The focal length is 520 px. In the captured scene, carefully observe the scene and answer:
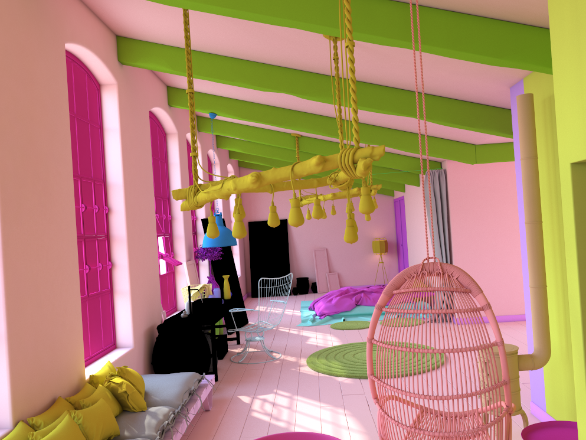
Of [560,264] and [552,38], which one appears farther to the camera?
[560,264]

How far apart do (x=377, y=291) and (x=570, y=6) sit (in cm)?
896

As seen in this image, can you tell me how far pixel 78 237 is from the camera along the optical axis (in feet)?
16.3

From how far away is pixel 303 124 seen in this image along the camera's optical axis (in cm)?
773

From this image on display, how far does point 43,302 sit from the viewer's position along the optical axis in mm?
3847

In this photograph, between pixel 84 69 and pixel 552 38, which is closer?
pixel 552 38

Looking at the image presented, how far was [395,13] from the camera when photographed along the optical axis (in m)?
3.66

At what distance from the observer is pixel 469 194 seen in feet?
30.5

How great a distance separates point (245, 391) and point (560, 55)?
16.0 ft

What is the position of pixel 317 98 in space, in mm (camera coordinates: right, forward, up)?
(264, 5727, 1320)

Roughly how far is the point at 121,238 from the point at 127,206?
0.36 metres

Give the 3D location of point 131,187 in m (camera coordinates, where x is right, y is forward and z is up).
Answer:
(-1.83, 5.95, 0.37)

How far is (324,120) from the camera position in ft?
25.3

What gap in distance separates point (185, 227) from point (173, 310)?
133 cm

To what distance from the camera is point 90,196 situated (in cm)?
533

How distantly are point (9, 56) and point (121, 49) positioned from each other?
7.49 ft

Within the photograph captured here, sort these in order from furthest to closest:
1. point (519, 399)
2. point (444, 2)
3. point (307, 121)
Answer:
point (307, 121) > point (519, 399) > point (444, 2)

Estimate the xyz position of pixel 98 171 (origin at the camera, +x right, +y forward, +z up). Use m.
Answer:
(-2.07, 5.59, 0.52)

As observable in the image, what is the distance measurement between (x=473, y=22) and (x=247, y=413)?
13.7ft

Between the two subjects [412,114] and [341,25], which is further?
[412,114]

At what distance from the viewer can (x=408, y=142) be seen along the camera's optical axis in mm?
7674

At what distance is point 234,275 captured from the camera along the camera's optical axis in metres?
10.7

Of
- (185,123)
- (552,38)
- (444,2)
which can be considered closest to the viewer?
(552,38)
